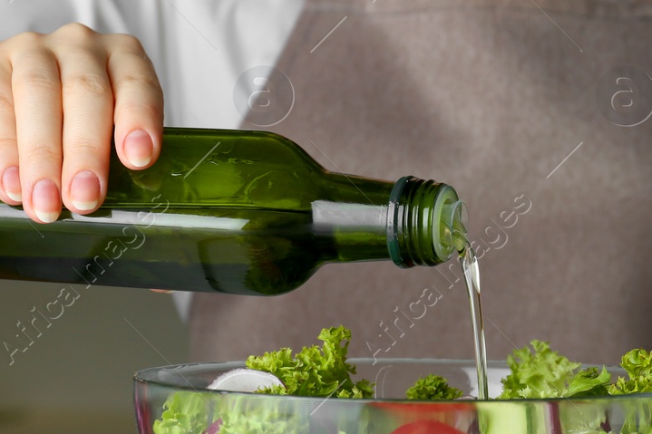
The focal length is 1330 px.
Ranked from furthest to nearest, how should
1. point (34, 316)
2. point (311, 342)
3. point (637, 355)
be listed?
point (34, 316)
point (311, 342)
point (637, 355)

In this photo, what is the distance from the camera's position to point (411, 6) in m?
1.33

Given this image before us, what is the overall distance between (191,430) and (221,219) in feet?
0.55

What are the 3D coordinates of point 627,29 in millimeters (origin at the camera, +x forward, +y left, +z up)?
(1334, -304, 190)

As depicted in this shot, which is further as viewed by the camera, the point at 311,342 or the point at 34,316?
the point at 34,316

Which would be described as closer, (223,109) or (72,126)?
(72,126)

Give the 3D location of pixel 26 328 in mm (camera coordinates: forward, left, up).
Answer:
(2994, 656, -247)

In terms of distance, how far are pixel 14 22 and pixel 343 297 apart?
0.40 metres

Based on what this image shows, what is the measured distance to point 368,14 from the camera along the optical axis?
1.34 m

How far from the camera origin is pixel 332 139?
4.35 feet

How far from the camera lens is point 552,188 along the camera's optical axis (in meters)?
1.29

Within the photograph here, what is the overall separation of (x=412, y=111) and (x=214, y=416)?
0.72m

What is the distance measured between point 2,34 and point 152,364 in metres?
1.61

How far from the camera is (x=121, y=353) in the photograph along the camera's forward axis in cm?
295

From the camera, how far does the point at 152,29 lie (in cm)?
141

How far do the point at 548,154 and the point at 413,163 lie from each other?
0.13 meters

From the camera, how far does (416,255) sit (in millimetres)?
728

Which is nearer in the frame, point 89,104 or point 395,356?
point 89,104

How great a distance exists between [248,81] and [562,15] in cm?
32

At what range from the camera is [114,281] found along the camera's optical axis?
2.72 feet

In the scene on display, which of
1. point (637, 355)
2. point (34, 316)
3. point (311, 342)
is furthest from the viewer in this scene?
point (34, 316)

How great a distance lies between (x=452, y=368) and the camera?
2.65 ft

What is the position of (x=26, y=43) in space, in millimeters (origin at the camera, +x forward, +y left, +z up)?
(809, 175, 102)
